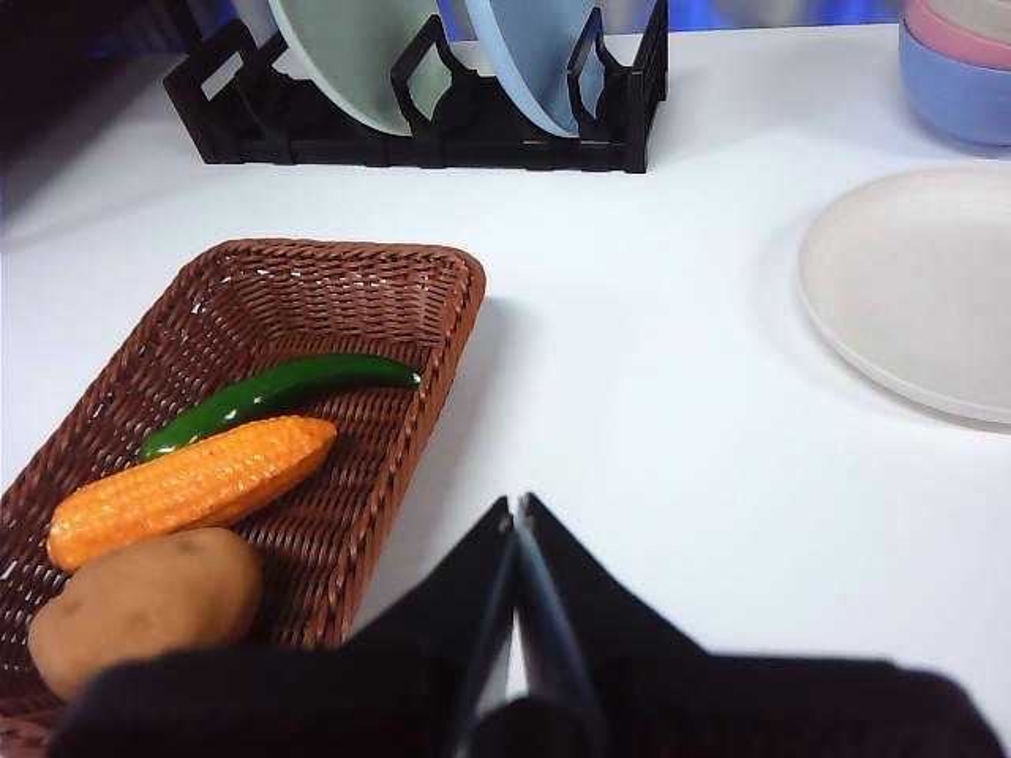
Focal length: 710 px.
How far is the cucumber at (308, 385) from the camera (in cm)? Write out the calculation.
Actual size ≈ 12.7 cm
Opposite edges: (164, 425), (397, 361)
Size in the image = √((397 - 164)² + (425 - 361)²) = 242 px
Depth = focal length × actual size / size in the image = 710 × 12.7 / 242 = 37.3 cm
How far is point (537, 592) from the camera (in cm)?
10.1
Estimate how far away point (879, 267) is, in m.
0.443
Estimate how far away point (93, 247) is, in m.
0.604
